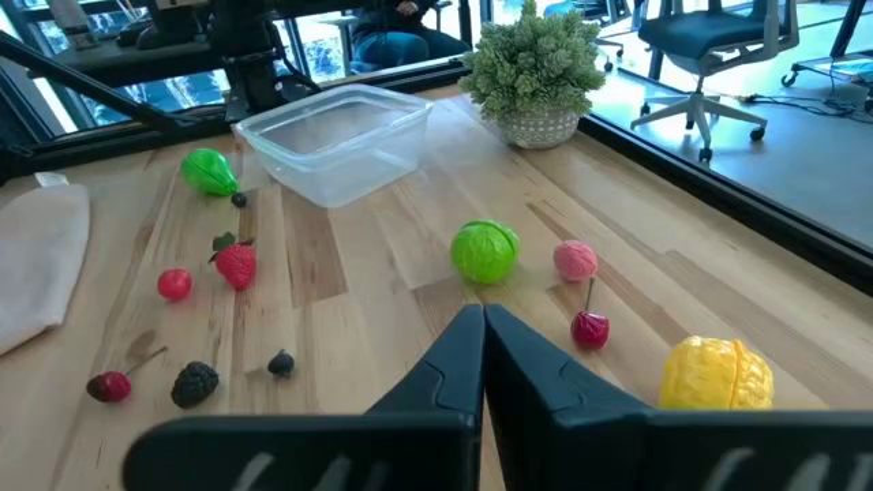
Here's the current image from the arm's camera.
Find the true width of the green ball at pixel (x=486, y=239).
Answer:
From the image, the width of the green ball at pixel (x=486, y=239) is estimated at 0.048 m.
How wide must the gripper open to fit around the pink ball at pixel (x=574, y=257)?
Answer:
The pink ball at pixel (x=574, y=257) measures 0.030 m across.
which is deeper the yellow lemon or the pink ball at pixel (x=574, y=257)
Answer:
Ranking the yellow lemon and the pink ball at pixel (x=574, y=257) by depth, the farther comes out as the pink ball.
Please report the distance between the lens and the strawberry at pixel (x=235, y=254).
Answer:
The depth at the strawberry at pixel (x=235, y=254) is 0.355 m.
